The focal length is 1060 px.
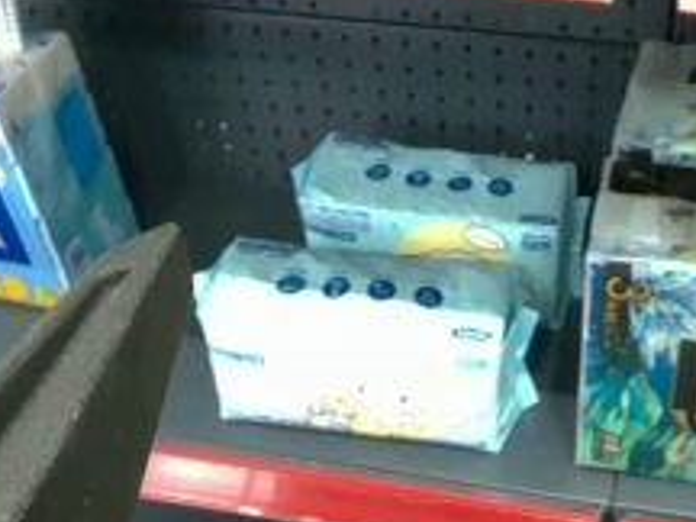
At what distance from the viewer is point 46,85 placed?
2.590 feet

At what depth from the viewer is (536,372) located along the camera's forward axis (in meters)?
0.761

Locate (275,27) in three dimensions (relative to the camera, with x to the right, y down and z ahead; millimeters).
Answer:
(-54, -186, 873)

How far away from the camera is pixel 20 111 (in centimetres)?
76.2

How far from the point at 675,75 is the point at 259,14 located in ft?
1.130

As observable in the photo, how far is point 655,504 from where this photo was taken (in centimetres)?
65.7

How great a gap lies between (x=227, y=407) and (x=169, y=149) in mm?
330

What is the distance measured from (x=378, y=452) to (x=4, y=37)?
1.280 ft

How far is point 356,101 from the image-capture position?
893mm

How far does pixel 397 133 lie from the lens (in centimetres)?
90.0

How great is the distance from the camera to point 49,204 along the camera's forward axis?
0.797 m

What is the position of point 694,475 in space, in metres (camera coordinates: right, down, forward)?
(0.226, 0.140, 0.659)

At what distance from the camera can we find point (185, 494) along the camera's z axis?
74.4 centimetres

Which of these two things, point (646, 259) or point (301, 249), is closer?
point (646, 259)

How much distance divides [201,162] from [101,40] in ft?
0.431

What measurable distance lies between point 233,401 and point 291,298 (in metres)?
0.087

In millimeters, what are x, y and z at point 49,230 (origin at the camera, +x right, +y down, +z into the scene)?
(-208, -21, 798)

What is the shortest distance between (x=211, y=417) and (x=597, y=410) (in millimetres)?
272

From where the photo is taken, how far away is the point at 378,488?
2.279 feet
